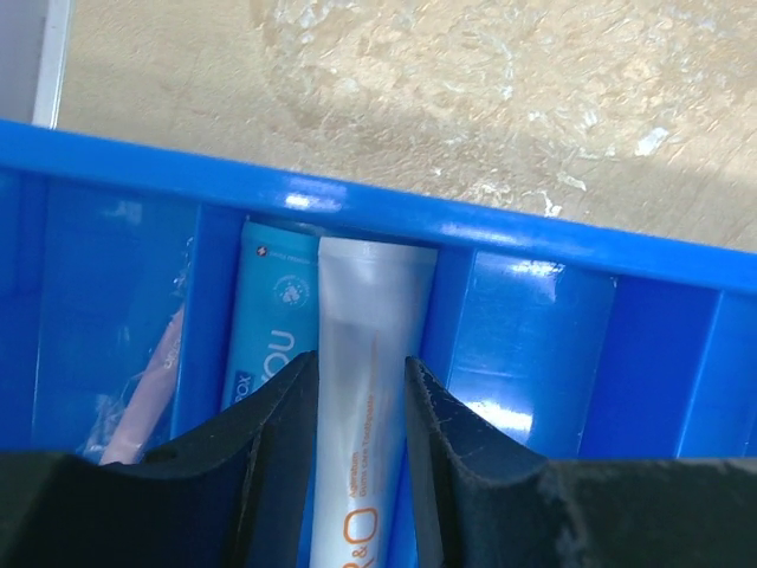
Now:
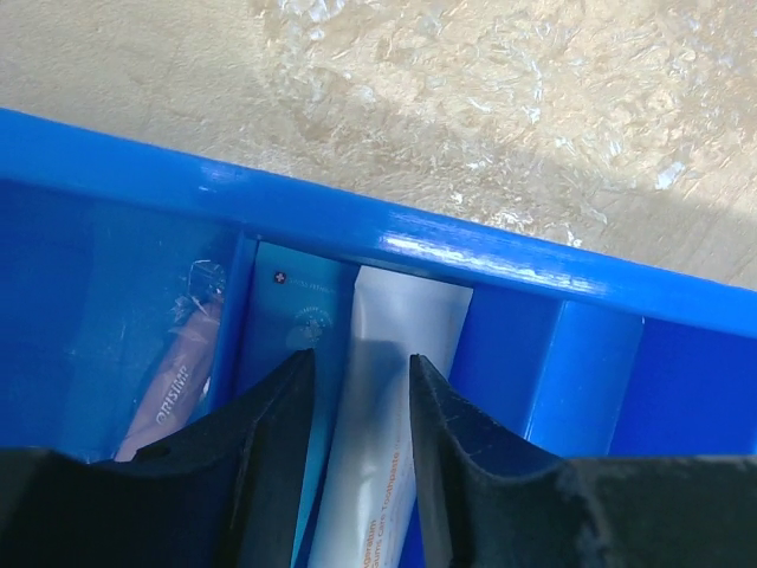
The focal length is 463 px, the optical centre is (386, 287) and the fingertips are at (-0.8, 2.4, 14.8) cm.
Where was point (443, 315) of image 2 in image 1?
[410, 277]
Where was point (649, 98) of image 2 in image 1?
[625, 69]
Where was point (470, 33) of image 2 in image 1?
[442, 24]
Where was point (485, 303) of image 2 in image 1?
[448, 259]
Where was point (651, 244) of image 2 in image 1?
[634, 209]
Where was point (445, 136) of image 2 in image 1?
[422, 117]
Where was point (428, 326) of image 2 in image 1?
[396, 288]
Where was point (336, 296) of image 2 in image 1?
[310, 265]
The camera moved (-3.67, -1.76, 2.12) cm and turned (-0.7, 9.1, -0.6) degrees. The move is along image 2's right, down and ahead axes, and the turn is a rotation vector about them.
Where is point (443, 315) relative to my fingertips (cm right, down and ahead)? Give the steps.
Match in image 1: (410, 277)
Lens distortion: small
With the camera's turn undone = (410, 277) rotated by (0.7, -9.1, 0.6) degrees = (336, 271)
Shift in x = 336 - 443 = -107 px
Pixels from centre = 336 - 386 = -50 px
Depth = (focal length * move right - pixels from centre * move ahead) / shift = (463 * (-3.67) - (-50) * 2.12) / (-107) = (-1699.21 - (-106)) / (-107) = -1593.21 / (-107) = 14.9 cm
Right of the camera = (x - centre x) * depth / focal length = (443 - 386) * 14.9 / 463 = 1.8 cm
Down from the camera = (y - centre y) * depth / focal length = (315 - 287) * 14.9 / 463 = 0.9 cm
From the fingertips = (right, down, depth) - fingertips = (1.8, 0.9, 14.9) - (-0.8, 2.4, 14.8) = (2.6, -1.5, 0.1) cm
Between the fingers? maybe
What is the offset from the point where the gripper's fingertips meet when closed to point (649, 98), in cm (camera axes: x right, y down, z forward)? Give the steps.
Match in image 1: (625, 69)
Lens distortion: small
With the camera's turn undone = (625, 69) rotated by (0.7, -9.1, 0.6) degrees = (541, 79)
Shift in x = 541 - 649 = -108 px
Pixels from centre = 541 - 386 = 155 px
Depth = (focal length * move right - pixels from centre * move ahead) / shift = (463 * (-3.67) - 155 * 2.12) / (-108) = (-1699.21 - 328.6) / (-108) = -2027.81 / (-108) = 18.8 cm
Right of the camera: about 10.9 cm
Down from the camera: about -7.8 cm
From the fingertips = (right, down, depth) - fingertips = (10.9, -7.8, 18.8) - (-0.8, 2.4, 14.8) = (11.7, -10.2, 4.0) cm
Between the fingers? no
